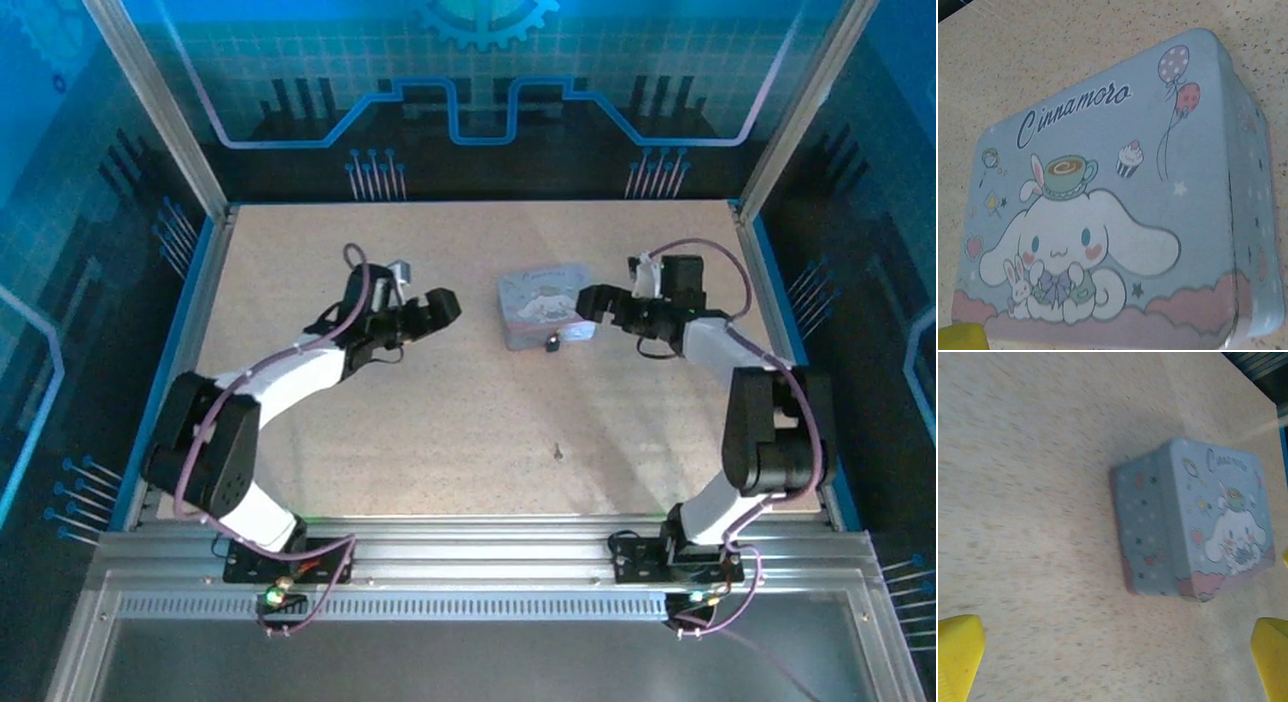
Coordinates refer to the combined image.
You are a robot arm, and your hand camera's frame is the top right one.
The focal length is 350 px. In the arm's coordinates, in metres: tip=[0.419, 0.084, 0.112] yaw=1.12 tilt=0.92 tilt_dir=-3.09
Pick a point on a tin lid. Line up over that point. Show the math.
Tin lid: at (1117, 198)
Going straight down, the gripper lands at: (1202, 336)
Error right in the image ≈ -0.036 m
Error up in the image ≈ 0.054 m
Image right, in the arm's axes = (cos(yaw), sin(yaw)) = (cos(1.12), sin(1.12)) = (0.436, 0.900)
Image up, in the arm's axes = (-sin(yaw), cos(yaw)) = (-0.900, 0.436)
Move = error right · image right + error up · image up = -0.036 · (0.436, 0.900) + 0.054 · (-0.900, 0.436) = (-0.064, -0.009) m
Target = tip + move = (0.419, 0.084) + (-0.064, -0.009) = (0.355, 0.075) m
Length of the move = √((-0.064)² + (-0.009)²) = 0.065 m
Already lined up (within 0.02 m)? 0.065 ≥ 0.02, so no
